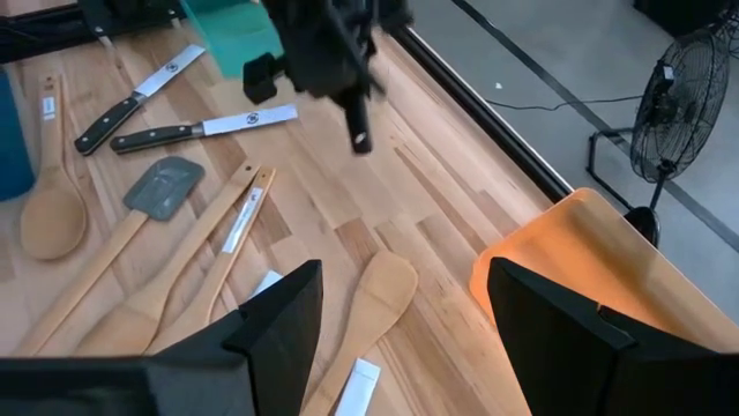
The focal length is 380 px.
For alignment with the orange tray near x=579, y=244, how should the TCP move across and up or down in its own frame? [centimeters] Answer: You'd move 24.1 centimeters right and 15.1 centimeters down.
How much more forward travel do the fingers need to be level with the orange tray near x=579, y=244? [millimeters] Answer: Around 325 millimeters forward.
